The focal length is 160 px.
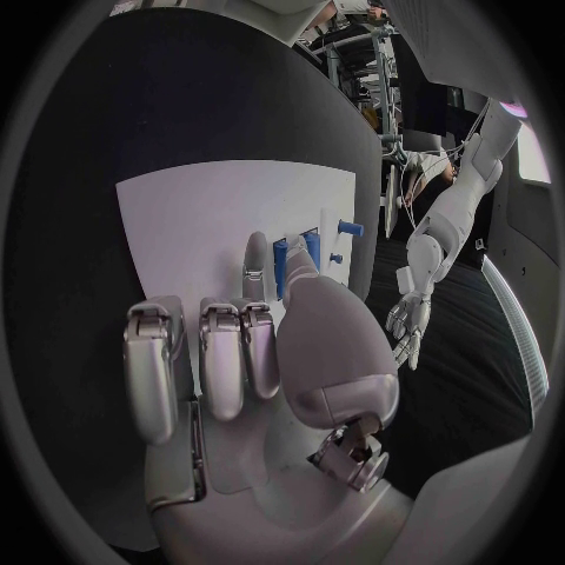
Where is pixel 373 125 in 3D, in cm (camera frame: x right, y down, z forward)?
(93.9, -123.3, 109.3)

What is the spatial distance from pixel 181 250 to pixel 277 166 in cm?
11.5

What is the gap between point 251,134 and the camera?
0.401ft

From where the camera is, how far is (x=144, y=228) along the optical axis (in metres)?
0.079

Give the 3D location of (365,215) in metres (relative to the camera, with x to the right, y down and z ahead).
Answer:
(0.270, -0.164, 0.430)

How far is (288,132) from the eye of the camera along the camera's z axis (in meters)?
0.153

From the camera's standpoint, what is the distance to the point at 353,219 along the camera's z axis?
1.134 feet

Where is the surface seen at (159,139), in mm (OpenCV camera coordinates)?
(-80, -77, 72)

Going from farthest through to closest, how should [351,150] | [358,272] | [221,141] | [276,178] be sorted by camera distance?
[358,272] → [351,150] → [276,178] → [221,141]

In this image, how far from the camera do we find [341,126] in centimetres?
23.6

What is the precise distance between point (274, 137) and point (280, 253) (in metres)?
0.102

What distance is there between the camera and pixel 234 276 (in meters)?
0.142

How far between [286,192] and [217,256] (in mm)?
97

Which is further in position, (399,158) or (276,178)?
(399,158)

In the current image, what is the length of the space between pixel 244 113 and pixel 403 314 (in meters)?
0.443

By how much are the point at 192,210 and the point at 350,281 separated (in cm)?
42.7

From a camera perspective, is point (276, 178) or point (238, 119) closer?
point (238, 119)

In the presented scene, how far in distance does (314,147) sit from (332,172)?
0.055 meters

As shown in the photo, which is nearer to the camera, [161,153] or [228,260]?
[161,153]

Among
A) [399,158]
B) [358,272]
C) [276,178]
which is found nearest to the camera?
[276,178]

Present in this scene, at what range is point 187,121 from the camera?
0.082 meters

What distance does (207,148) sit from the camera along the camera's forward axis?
0.099 meters

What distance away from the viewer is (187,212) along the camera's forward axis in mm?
100
